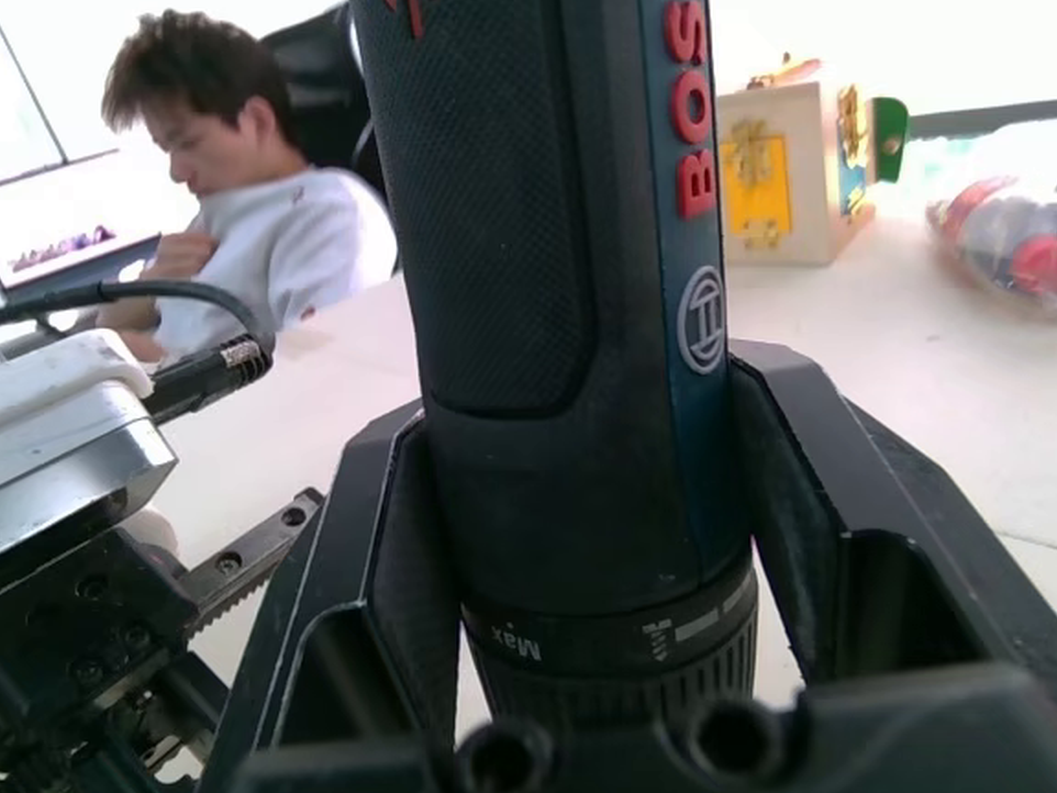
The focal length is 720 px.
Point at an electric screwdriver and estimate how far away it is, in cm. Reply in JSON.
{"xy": [536, 65], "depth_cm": 6.1}
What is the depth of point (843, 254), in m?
0.544
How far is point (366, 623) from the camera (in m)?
0.060
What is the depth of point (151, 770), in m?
0.132
